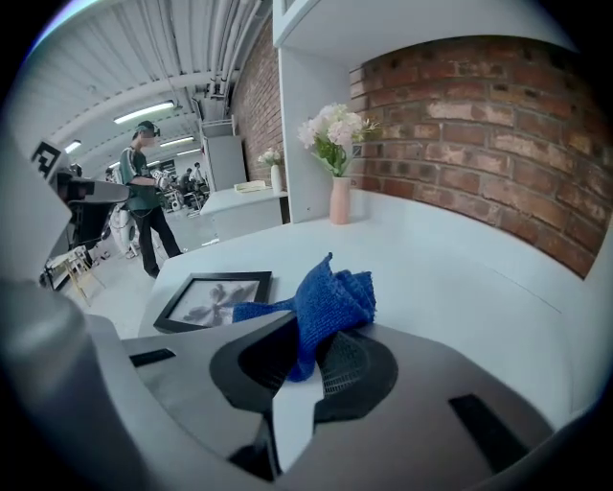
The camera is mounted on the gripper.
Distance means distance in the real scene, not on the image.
* **dist the spot at (x=217, y=287) to the spot at (x=421, y=175):** 0.544 m
* **farther target (the spot at (x=226, y=157), the spot at (x=378, y=138)):** the spot at (x=226, y=157)
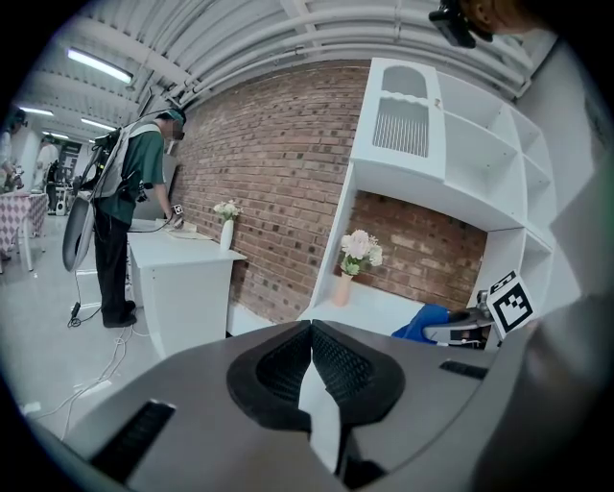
* **dist the cloth located at (x=425, y=321) to the spot at (x=336, y=283):** 0.462 m
* **farther target (the cloth located at (x=425, y=321), the spot at (x=189, y=288)):** the spot at (x=189, y=288)
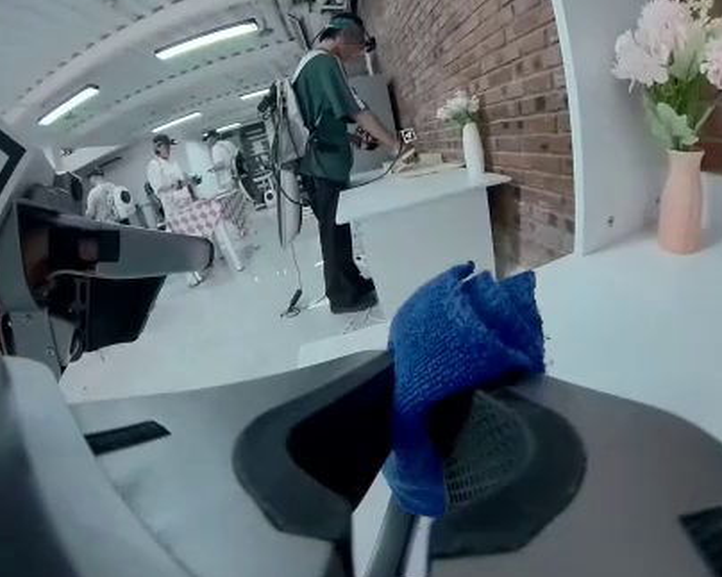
* **dist the blue cloth located at (x=460, y=329) to the spot at (x=613, y=224):** 0.357 m
* **farther target (the blue cloth located at (x=460, y=329), the spot at (x=406, y=15)):** the spot at (x=406, y=15)
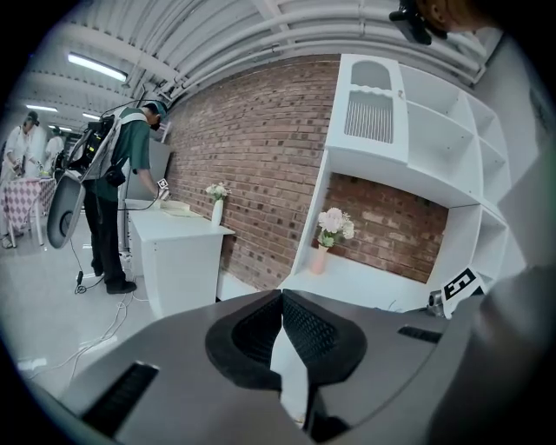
* **dist the spot at (x=350, y=250) to the white cabinet located at (x=178, y=256):** 0.955 m
* **farther target (the spot at (x=318, y=343), the white cabinet located at (x=178, y=256)):** the white cabinet located at (x=178, y=256)
